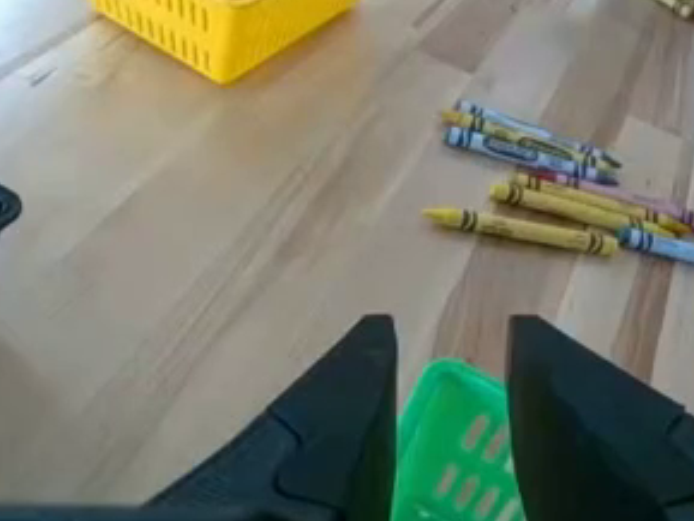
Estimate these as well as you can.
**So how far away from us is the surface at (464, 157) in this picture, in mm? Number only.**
385

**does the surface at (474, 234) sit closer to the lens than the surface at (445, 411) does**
no

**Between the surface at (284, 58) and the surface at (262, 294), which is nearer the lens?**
surface at (262, 294)

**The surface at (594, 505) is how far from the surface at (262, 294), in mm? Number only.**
239

